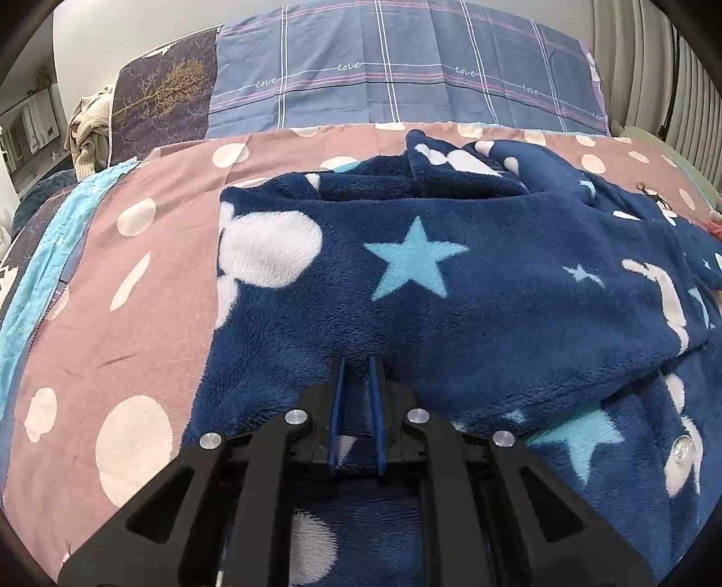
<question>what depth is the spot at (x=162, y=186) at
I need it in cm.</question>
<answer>Roughly 34.9 centimetres.</answer>
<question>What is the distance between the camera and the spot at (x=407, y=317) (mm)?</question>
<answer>It's roughly 117 millimetres from the lens.</answer>
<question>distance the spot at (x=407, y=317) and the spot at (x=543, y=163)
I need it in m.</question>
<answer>Around 0.224 metres, point to point.</answer>
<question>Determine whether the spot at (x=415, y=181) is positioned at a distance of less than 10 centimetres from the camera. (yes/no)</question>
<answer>no</answer>
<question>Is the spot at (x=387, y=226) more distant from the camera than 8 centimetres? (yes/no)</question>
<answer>yes</answer>
